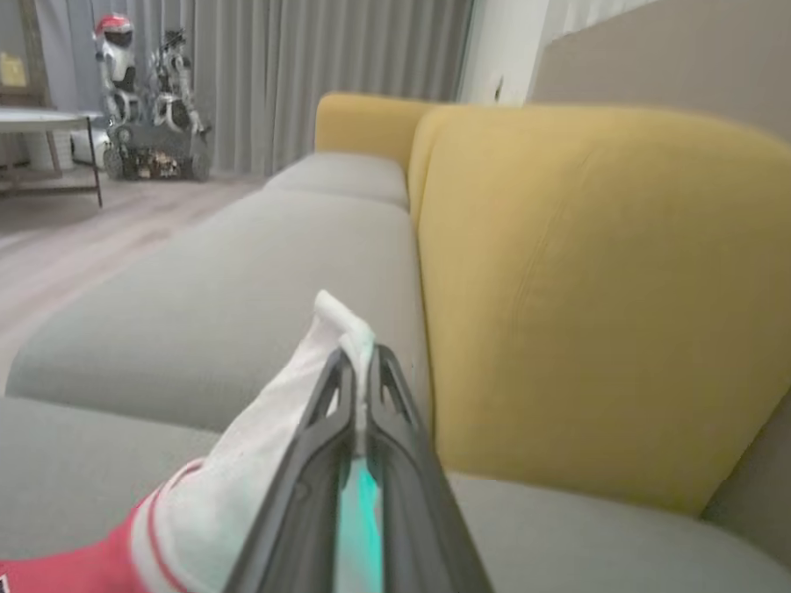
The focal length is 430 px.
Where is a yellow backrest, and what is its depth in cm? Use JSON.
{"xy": [634, 232], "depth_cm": 34.9}
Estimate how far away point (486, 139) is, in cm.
66.4
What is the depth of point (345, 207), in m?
1.295
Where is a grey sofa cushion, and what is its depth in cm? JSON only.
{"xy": [169, 344], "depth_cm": 55.7}
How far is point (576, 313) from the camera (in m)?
0.382
